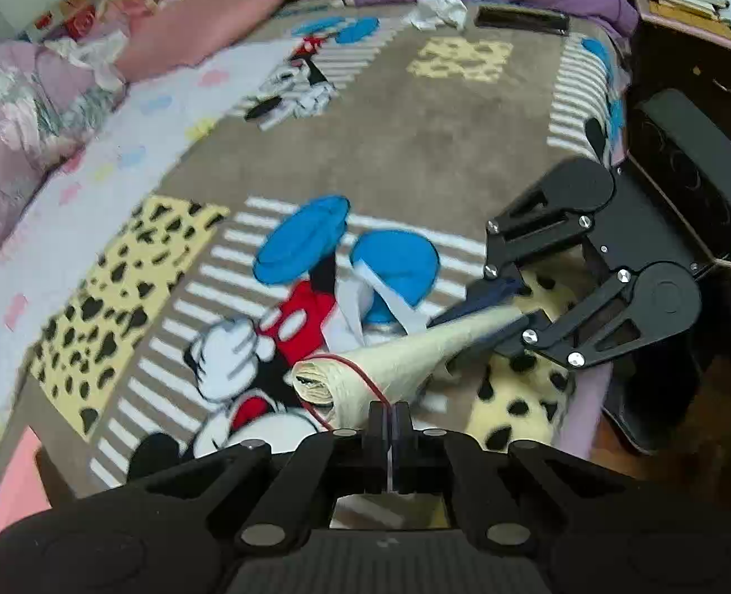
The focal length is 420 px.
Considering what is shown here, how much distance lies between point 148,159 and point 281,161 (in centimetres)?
27.5

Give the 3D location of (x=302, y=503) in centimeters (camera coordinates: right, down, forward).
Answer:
(-1.2, 3.7, 6.9)

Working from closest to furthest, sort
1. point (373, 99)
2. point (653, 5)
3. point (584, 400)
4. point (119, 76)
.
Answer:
point (584, 400), point (373, 99), point (653, 5), point (119, 76)

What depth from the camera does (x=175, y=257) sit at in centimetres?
45.4

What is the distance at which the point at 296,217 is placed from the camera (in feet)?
1.43

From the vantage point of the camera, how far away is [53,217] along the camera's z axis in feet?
2.05

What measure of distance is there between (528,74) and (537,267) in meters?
0.33

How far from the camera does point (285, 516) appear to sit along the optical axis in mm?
63

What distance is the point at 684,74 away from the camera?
0.63 metres

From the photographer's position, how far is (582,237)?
21.7 centimetres

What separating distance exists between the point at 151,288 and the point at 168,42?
2.798 feet

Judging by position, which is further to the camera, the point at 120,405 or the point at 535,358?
the point at 120,405

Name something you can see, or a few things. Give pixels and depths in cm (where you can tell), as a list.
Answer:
- cluttered desk [726, 23]
- black case [697, 174]: 15.2 cm
- thin red rubber band [359, 372]
- pink flowered quilt [4, 124]
- cartoon-print blanket [418, 128]: 46.4 cm
- shopping bag [390, 359]

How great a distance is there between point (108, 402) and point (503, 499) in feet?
1.39

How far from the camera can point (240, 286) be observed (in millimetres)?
402

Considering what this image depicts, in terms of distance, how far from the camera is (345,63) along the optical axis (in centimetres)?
61.1

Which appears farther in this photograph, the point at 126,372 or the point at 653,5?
the point at 653,5

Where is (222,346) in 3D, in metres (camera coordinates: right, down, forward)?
(-0.132, 0.044, 0.366)
